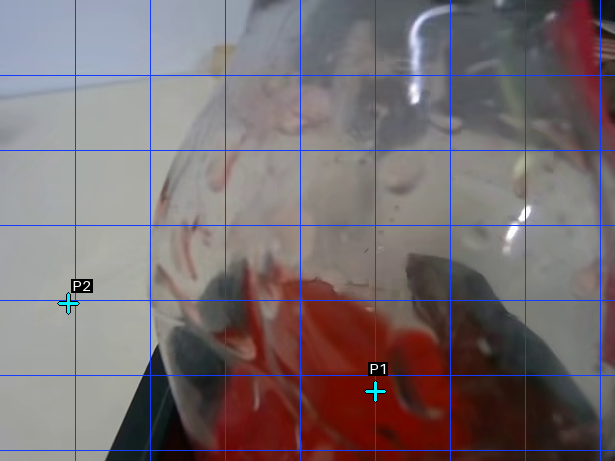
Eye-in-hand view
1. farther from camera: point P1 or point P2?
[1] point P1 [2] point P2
2
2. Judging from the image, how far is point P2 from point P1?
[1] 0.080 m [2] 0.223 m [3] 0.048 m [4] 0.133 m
2
